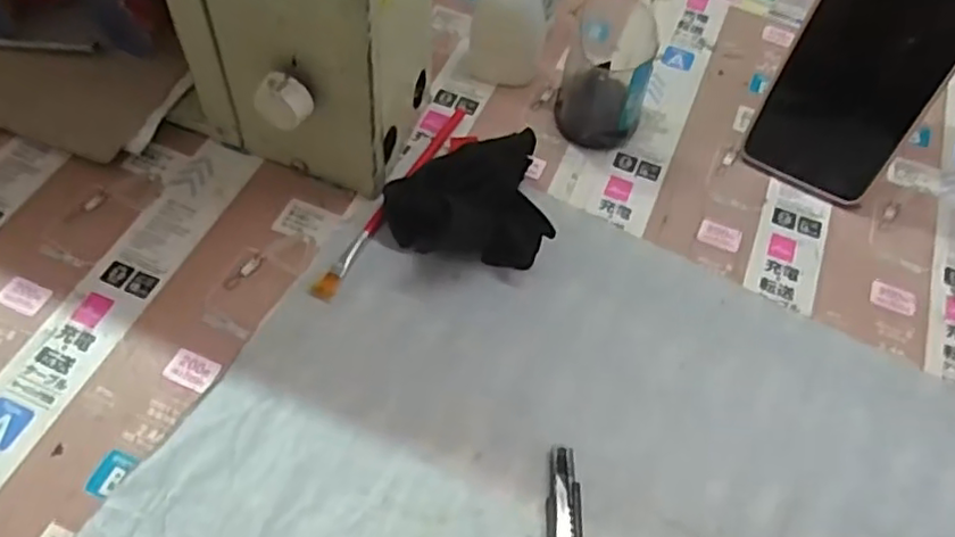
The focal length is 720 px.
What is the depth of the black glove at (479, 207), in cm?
37.9
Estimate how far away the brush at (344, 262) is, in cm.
39.7
